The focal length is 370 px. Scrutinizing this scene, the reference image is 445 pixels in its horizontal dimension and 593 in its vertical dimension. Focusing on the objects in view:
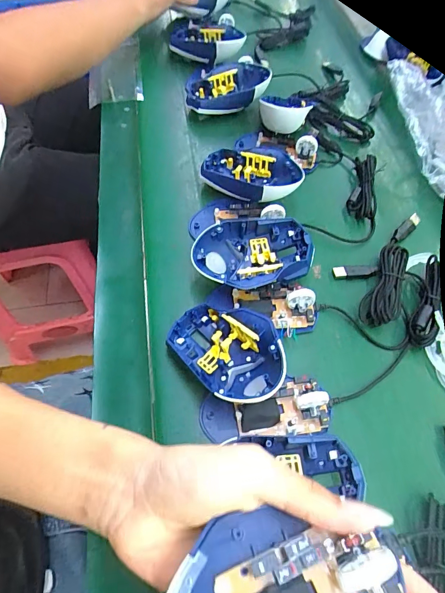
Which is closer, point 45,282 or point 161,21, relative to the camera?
point 161,21

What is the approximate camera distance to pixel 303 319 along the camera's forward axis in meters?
0.360

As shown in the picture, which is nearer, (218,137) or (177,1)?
(218,137)

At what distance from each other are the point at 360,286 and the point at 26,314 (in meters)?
1.092

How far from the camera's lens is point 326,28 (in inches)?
25.72

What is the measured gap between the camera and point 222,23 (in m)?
0.576

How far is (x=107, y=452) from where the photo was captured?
8.27 inches

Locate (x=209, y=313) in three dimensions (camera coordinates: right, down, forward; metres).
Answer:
(-0.013, 0.017, 0.352)

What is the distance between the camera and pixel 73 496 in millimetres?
207

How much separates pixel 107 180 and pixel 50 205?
0.240 metres

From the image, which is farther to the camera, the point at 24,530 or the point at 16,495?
the point at 24,530

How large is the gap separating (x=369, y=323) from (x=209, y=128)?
344mm

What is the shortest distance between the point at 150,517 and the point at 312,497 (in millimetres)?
85

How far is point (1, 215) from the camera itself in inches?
25.13

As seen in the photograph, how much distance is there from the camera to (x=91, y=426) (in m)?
0.229

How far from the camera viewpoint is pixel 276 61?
0.646 m

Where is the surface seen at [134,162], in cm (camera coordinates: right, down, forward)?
(-11.3, -17.1, 46.8)

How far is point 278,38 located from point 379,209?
0.367 meters

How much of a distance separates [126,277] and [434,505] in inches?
13.01

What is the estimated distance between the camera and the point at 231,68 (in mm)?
513

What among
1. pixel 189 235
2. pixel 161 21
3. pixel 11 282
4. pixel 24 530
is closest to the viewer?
pixel 24 530

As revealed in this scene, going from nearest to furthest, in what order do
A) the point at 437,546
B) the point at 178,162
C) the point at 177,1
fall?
the point at 437,546 → the point at 178,162 → the point at 177,1

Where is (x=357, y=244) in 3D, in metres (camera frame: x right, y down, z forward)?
(0.154, -0.059, 0.418)
